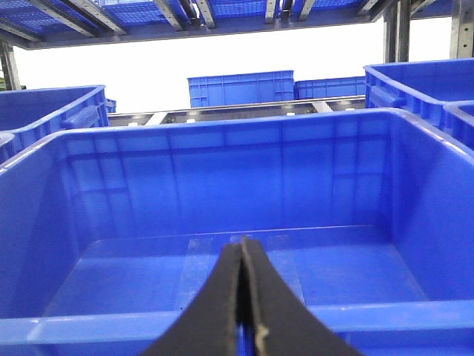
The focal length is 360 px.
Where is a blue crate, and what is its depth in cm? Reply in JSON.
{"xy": [265, 87], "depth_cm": 150.7}
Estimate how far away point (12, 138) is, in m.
0.450
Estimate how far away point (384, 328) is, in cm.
15.7
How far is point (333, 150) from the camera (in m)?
0.455
